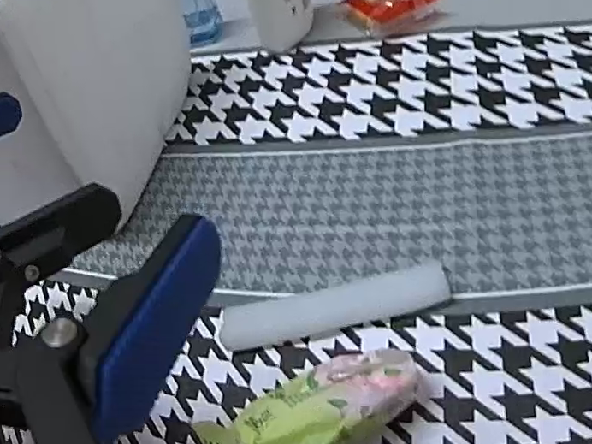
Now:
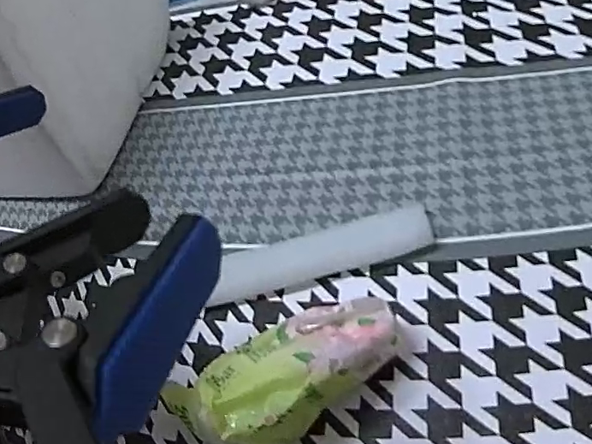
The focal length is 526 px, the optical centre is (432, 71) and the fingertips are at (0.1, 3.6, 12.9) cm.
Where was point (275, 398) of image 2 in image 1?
[310, 439]
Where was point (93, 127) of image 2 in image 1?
[118, 169]
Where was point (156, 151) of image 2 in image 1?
[180, 196]
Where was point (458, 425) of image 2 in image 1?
out of view
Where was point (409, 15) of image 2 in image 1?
[425, 73]
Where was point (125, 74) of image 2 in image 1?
[148, 118]
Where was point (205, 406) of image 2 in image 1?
out of view
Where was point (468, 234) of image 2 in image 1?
[481, 291]
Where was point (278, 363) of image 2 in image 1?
[313, 408]
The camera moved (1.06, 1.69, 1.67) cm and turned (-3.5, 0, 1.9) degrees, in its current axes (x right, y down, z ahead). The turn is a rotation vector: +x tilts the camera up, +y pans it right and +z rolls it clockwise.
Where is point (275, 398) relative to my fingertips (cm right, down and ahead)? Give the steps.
In image 1: (310, 439)
Lens distortion: too large to triangulate
Depth: about 13.2 cm
Right of the camera: about -4.8 cm
Down from the camera: about 9.9 cm
Offset = (right, down, depth) - fingertips = (-4.8, 9.9, 13.2) - (0.1, 3.6, 12.9) = (-4.9, 6.3, 0.3) cm
Would the fingertips close on that exact spot? no
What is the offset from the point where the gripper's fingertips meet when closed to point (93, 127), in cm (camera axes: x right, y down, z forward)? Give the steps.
In image 1: (118, 169)
Lens distortion: too large to triangulate
Depth: about 26.2 cm
Right of the camera: about -20.0 cm
Down from the camera: about 3.3 cm
Offset = (right, down, depth) - fingertips = (-20.0, 3.3, 26.2) - (0.1, 3.6, 12.9) = (-20.1, -0.3, 13.3) cm
Would the fingertips close on that exact spot? no
